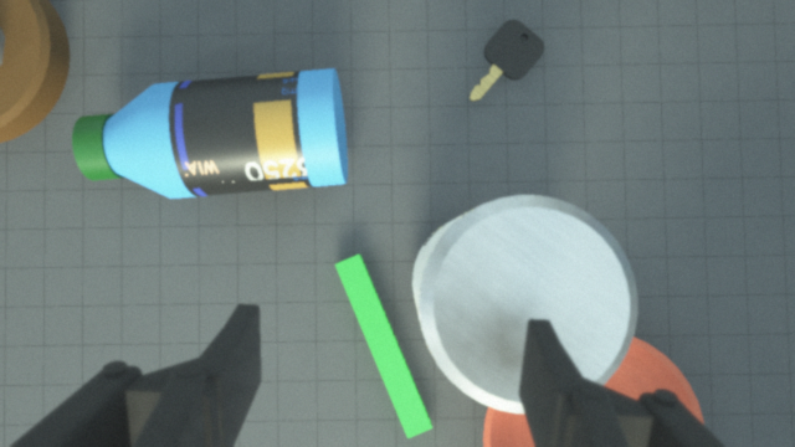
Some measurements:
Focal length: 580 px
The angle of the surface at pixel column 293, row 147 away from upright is 63 degrees.
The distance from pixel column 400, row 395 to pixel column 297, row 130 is 14 cm.
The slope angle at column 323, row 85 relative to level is 33 degrees.
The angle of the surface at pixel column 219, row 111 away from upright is 78 degrees.
